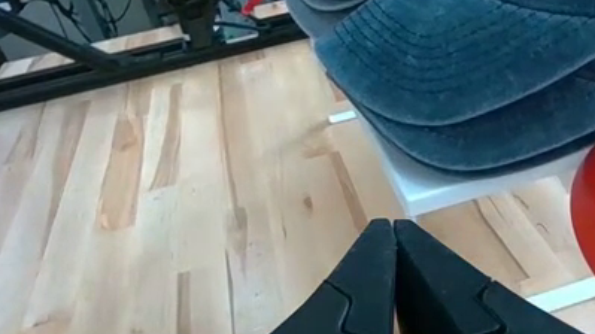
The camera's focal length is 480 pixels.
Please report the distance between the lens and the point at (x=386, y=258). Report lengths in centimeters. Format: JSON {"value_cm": 8.3}
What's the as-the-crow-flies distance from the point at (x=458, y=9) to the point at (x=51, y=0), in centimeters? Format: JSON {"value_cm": 191.6}
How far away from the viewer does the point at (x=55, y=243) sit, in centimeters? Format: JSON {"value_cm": 51.1}
